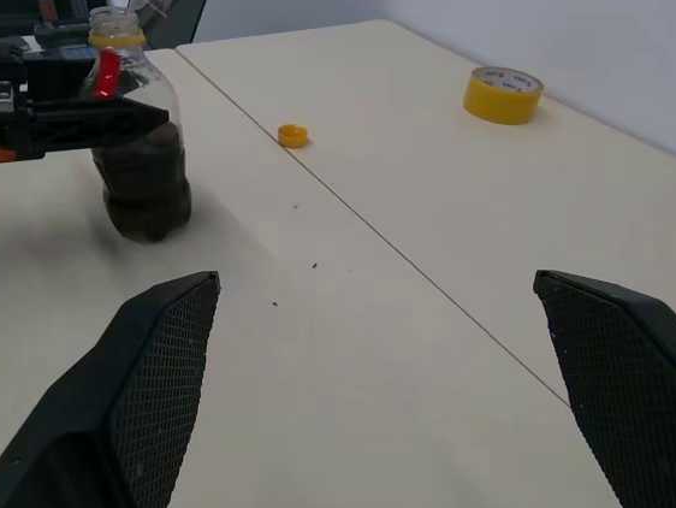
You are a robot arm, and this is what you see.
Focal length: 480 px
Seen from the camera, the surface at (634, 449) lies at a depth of 0.07 metres.
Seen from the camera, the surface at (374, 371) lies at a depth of 0.29 metres.
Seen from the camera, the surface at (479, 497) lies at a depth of 0.24 metres.
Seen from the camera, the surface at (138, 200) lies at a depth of 0.33 metres.
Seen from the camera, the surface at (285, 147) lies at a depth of 0.47 metres.
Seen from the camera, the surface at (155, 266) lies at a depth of 0.33 metres.
